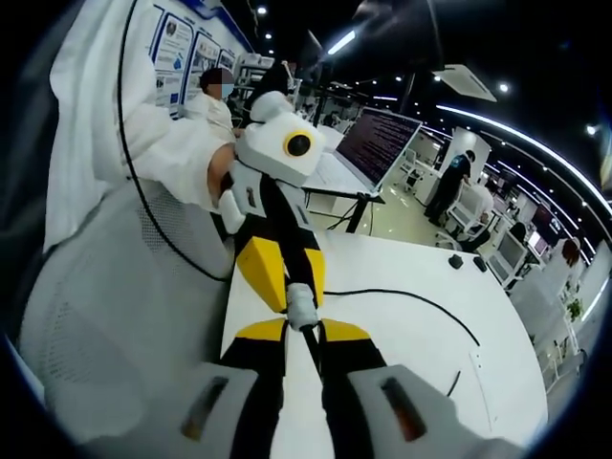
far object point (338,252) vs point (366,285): Point (338,252).
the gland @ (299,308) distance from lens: 11.7 cm.
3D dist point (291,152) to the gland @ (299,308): 13.4 cm.
